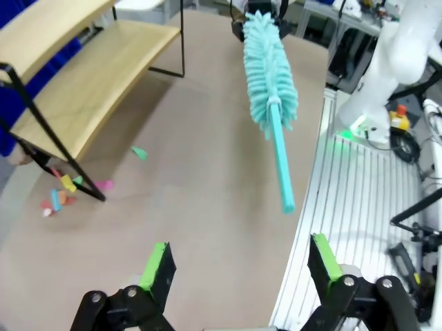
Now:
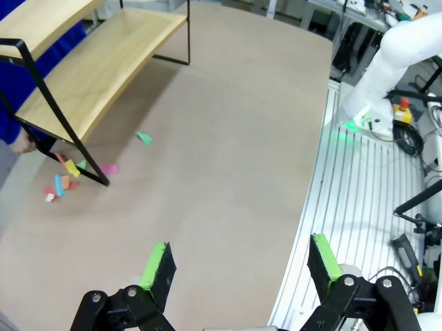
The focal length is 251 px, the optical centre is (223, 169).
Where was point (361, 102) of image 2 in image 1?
[357, 111]
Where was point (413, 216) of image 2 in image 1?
[410, 225]
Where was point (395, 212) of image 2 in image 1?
[391, 221]
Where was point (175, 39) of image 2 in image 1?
[169, 52]
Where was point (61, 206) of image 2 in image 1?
[58, 221]
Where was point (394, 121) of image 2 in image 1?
[391, 128]
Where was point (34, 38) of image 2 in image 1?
[24, 61]
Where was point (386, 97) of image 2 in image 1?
[382, 105]
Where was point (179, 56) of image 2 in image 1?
[173, 68]
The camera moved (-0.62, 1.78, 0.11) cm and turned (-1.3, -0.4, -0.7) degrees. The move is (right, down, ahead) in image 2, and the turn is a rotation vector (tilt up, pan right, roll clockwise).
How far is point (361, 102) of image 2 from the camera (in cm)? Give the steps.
Same point in image 1: (357, 111)
Lens distortion: too large to triangulate
Depth by eye ≈ 74.1 cm
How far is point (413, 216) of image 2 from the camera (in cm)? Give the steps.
Same point in image 1: (410, 225)
Lens distortion: too large to triangulate
Depth by eye ≈ 66.4 cm
